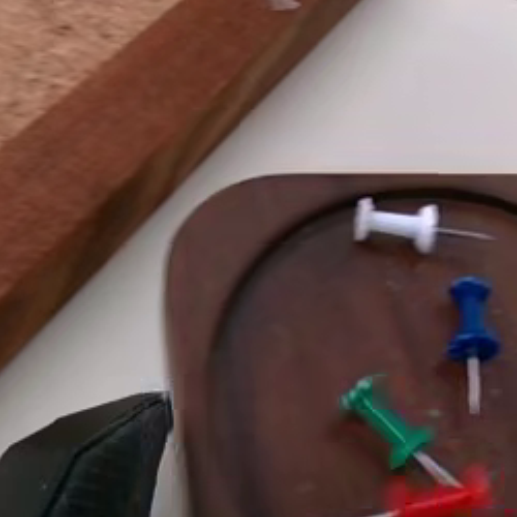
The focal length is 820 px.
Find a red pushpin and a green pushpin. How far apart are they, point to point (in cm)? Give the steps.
Red pushpin: at (410, 509), depth ≈ 12.0 cm
Green pushpin: at (406, 441), depth ≈ 12.5 cm
Offset across the image ≈ 1.0 cm
Depth offset = 12.5 - 12.0 = 0.5 cm
Total distance = sqrt(offset across the image^2 + depth offset^2) = sqrt(1.0^2 + 0.5^2) = 1.1 cm
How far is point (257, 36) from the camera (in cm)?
15.5
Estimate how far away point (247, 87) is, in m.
0.155
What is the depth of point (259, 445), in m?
0.119
